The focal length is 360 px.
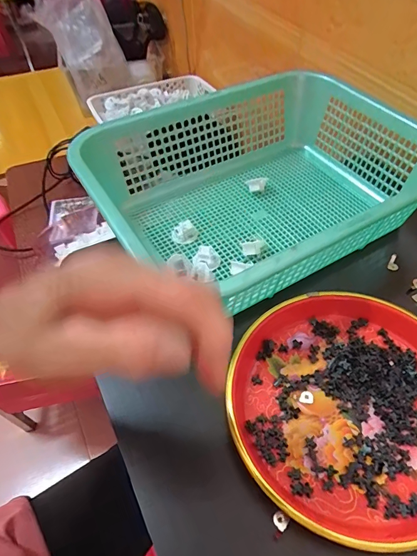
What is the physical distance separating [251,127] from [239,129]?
0.019 meters

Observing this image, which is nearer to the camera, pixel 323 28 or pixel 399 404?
pixel 399 404

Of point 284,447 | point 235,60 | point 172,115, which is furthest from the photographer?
point 235,60

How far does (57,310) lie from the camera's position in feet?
0.528

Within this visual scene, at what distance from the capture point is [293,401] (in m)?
0.313

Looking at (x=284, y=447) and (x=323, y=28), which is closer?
(x=284, y=447)

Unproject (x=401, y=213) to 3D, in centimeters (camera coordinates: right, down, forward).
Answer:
(22.6, -7.4, 41.0)

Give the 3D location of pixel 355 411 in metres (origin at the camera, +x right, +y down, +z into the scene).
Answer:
(0.133, 0.121, 0.304)

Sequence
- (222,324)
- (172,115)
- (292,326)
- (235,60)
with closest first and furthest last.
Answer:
(222,324), (292,326), (172,115), (235,60)

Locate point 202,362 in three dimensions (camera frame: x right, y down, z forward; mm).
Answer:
(-3, 40, 161)

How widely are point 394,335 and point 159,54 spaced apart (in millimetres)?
1085

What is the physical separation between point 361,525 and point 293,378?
126 millimetres

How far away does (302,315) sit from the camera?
0.366 meters

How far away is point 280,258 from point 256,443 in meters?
0.158

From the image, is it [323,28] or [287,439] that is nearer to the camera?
[287,439]

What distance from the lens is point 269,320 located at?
0.351 metres

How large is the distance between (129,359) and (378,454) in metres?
0.247

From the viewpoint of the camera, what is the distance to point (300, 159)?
0.571 meters

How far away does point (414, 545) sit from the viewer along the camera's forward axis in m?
0.220

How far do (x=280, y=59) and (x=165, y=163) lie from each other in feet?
2.317

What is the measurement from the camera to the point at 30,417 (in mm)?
1089

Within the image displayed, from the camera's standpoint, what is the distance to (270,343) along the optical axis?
0.350 meters

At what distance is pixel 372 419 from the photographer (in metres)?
0.298
